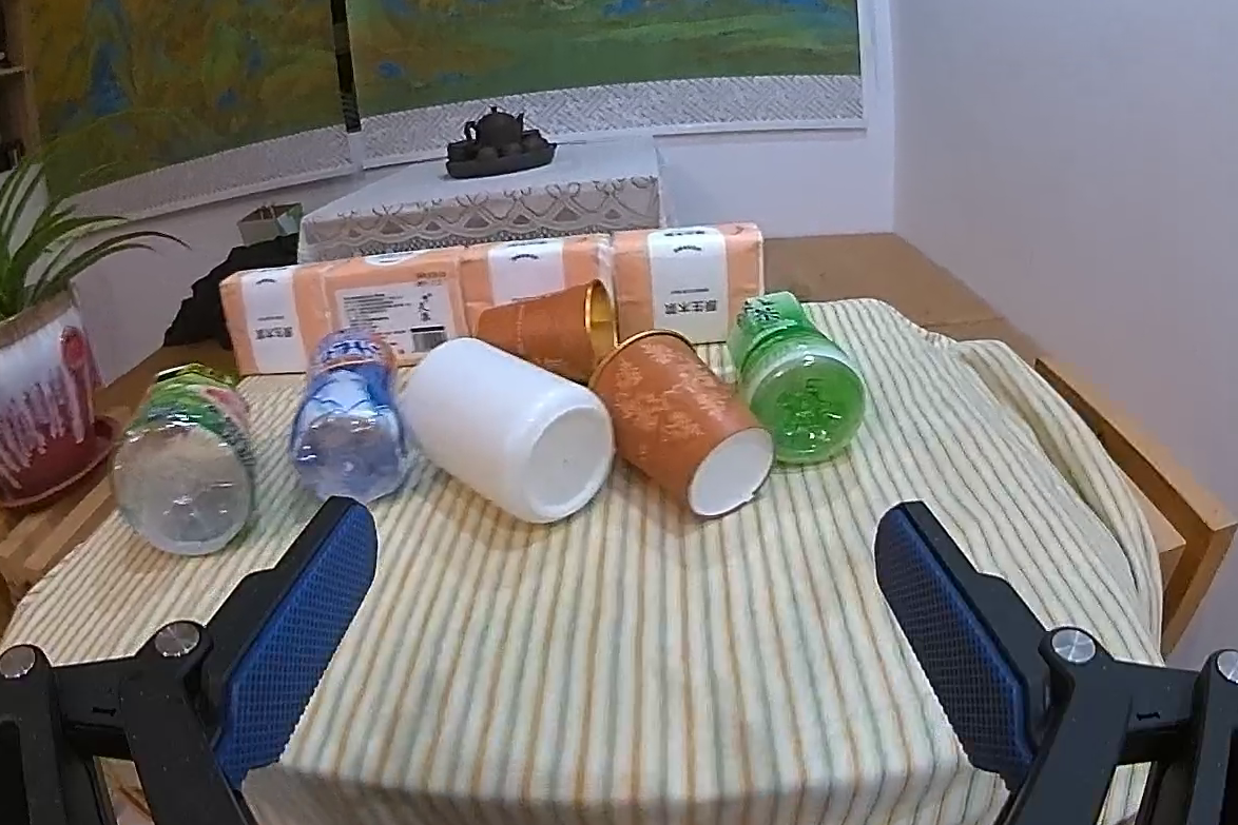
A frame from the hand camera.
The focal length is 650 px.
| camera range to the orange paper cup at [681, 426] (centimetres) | 29.8 |
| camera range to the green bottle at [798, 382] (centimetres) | 32.4 |
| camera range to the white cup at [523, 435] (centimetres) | 28.2 |
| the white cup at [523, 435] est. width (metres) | 0.067 |
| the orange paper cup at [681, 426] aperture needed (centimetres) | 6.0 |
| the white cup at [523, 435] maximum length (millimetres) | 114 |
